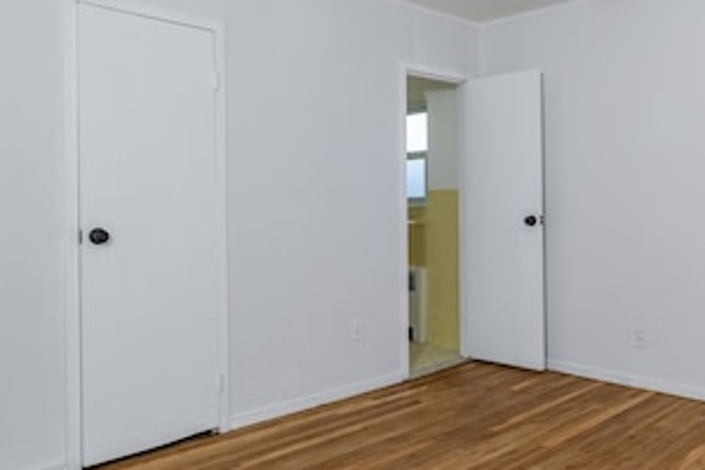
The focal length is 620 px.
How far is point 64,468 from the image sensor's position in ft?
9.95

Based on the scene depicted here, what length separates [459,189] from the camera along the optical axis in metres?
4.70

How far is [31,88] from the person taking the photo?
9.64 feet

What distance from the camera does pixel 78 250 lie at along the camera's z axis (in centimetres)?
304

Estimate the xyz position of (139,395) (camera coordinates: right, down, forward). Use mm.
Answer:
(-946, 751, 3215)

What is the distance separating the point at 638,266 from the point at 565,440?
4.30 ft

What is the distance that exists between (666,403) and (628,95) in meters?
1.89

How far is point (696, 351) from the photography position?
3.36 m

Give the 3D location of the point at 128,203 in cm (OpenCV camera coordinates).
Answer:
(-99, -15, 317)

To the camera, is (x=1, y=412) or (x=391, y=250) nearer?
(x=1, y=412)

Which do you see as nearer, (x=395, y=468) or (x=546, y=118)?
(x=395, y=468)

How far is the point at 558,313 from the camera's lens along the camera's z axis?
4.15m

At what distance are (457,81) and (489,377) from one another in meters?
2.13

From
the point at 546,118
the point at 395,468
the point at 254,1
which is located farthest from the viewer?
the point at 546,118

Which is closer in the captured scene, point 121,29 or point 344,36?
point 121,29

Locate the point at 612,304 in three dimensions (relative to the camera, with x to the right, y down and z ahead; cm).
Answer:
(170, 45, 381)

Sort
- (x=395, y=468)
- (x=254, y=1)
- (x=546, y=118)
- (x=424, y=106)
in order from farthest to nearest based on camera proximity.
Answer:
(x=424, y=106) → (x=546, y=118) → (x=254, y=1) → (x=395, y=468)

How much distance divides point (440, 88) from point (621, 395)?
9.06 ft

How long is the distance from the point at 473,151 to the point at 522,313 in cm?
123

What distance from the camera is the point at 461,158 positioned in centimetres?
459

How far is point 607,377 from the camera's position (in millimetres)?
3831

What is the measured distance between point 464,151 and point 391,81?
83cm

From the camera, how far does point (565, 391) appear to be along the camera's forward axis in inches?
146
